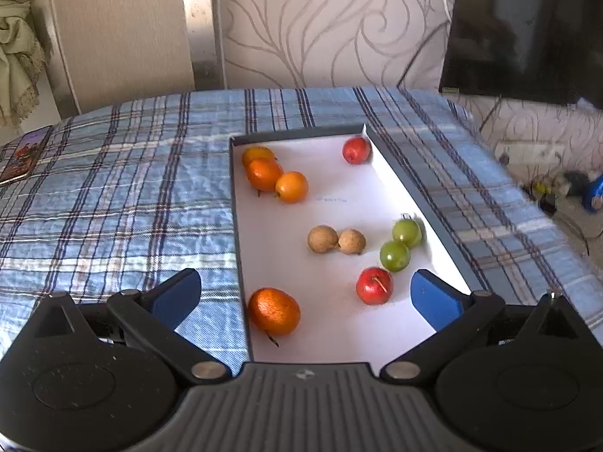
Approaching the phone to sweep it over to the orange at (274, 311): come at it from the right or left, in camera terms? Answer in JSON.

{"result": "left"}

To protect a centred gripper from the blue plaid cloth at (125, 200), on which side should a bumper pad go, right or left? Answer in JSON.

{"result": "left"}

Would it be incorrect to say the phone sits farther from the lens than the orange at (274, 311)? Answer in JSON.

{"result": "no"}

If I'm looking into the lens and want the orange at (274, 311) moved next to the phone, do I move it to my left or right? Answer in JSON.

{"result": "right"}

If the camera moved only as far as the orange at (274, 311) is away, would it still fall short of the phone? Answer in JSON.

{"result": "yes"}

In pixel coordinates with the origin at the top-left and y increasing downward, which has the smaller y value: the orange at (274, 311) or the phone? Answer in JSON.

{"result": "the phone"}

